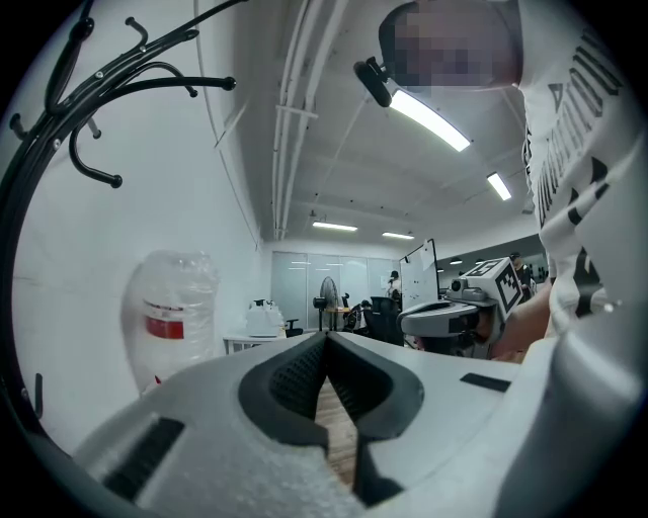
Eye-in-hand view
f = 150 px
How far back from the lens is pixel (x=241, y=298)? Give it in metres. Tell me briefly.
The distance between the lens and pixel (x=241, y=298) is 1.99 m.

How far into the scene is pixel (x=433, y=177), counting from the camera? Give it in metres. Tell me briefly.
Pixel (x=433, y=177) lies at roughly 2.88 m from the camera.

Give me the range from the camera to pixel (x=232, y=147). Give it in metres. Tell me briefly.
Pixel (x=232, y=147) sits 1.05 m from the camera.

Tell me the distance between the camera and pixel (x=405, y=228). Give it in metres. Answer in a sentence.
The distance between the camera and pixel (x=405, y=228) comes out to 5.36 m.

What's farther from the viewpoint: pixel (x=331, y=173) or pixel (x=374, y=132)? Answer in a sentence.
Of the pair pixel (x=331, y=173) and pixel (x=374, y=132), the one farther out is pixel (x=331, y=173).

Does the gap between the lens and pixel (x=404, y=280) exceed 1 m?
Yes

